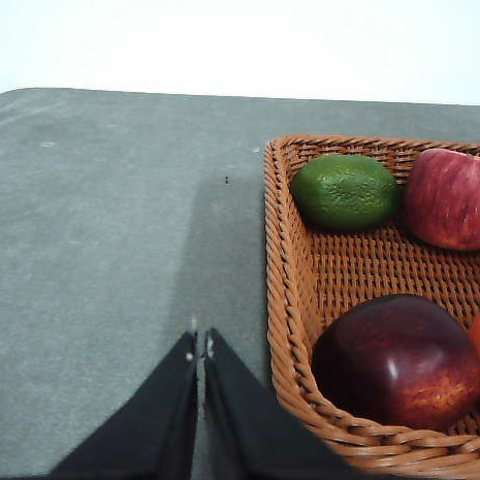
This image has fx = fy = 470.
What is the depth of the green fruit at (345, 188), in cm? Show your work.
True span ≈ 5.9 cm
Opposite edges: (345, 154), (345, 232)
Span in the image = 232 - 154 = 78 px
Distance = focal length * true span / span in the image = 470 * 5.9 / 78 = 35.6 cm
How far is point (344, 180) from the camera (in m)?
0.341
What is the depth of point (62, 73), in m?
0.723
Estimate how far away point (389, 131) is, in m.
0.596
